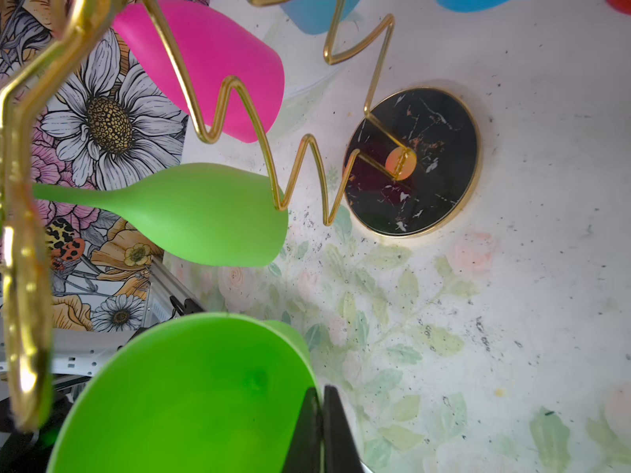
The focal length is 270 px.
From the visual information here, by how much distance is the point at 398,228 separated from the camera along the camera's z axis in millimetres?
296

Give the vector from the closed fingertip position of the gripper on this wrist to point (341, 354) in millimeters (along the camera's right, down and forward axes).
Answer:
(35, 96, 264)

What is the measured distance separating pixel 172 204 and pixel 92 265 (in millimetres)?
635

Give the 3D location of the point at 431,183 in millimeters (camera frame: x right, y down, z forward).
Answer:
(122, -51, 278)

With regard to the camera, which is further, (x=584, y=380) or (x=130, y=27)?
(x=584, y=380)

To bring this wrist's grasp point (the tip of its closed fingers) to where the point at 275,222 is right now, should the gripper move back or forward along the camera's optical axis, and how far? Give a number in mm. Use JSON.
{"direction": "forward", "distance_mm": 128}

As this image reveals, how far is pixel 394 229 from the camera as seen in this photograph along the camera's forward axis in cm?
29.9

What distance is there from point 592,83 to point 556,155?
5.7cm

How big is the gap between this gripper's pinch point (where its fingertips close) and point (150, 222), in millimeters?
151

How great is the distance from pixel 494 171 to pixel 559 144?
0.050m

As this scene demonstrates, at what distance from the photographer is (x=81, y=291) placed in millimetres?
633

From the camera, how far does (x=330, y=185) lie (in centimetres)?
38.2

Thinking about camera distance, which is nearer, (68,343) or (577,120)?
(577,120)

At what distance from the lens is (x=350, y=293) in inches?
13.87

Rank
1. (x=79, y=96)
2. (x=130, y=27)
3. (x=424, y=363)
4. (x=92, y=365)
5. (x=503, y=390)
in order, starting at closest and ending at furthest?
(x=130, y=27) < (x=503, y=390) < (x=424, y=363) < (x=92, y=365) < (x=79, y=96)

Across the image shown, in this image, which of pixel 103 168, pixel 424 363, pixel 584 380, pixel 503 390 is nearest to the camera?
pixel 584 380

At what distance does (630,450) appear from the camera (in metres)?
0.193

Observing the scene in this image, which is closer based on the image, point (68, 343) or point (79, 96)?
point (68, 343)

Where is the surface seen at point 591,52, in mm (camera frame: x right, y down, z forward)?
(232, -145, 226)

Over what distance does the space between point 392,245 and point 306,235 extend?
137 millimetres

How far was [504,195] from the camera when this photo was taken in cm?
25.5

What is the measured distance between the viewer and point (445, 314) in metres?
0.280

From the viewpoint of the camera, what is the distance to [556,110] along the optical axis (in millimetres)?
236

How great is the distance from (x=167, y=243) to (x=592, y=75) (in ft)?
1.184

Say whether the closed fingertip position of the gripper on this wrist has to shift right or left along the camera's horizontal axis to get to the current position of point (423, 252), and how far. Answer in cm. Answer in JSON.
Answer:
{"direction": "right", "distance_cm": 12.2}

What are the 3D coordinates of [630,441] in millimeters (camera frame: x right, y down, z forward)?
(247, 149, 193)

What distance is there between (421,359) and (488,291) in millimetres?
101
